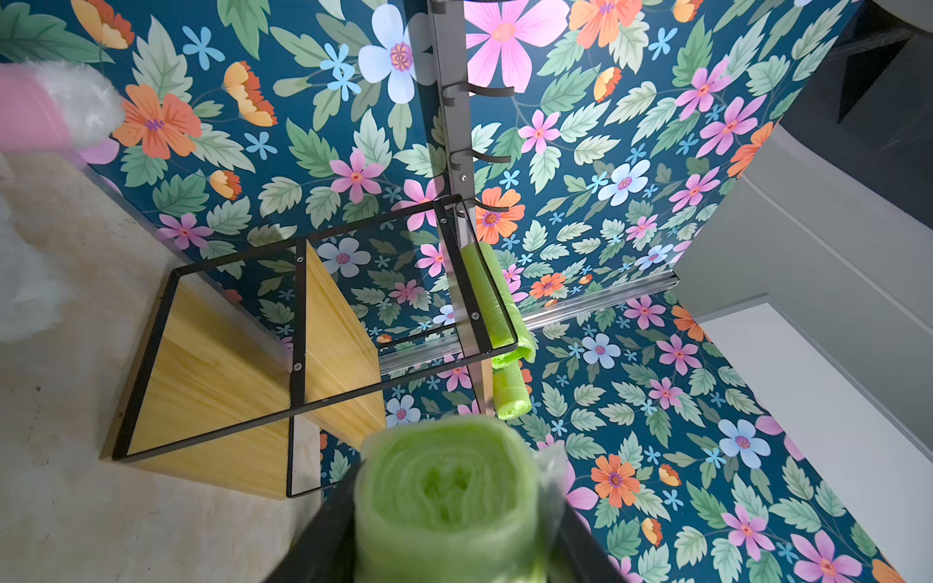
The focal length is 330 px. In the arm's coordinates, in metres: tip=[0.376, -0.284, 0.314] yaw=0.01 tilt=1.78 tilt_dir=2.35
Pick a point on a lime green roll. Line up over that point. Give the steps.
Lime green roll: at (493, 318)
Going straight down, the gripper lands: left of the image
Offset right in the image ~ -0.082 m (as if seen from straight overhead; perspective puts the point's pixel right of the landing spot)
Offset up in the image ~ 0.208 m
Image right, in the arm's axes = (cos(yaw), sin(yaw)) = (cos(0.01), sin(0.01)) = (1.000, 0.010)
Image up, in the arm's axes = (-sin(yaw), cos(yaw)) = (-0.010, 1.000)
Move = offset right * image right + offset up * image up = -0.082 * (1.000, 0.010) + 0.208 * (-0.010, 1.000) = (-0.084, 0.207) m
New position = tip + move = (0.376, -0.284) + (-0.084, 0.207) = (0.292, -0.077) m
Distance to move = sqrt((-0.084)**2 + 0.207**2) = 0.223 m
Lined up before moving (within 0.02 m)? 0.223 >= 0.02, so no
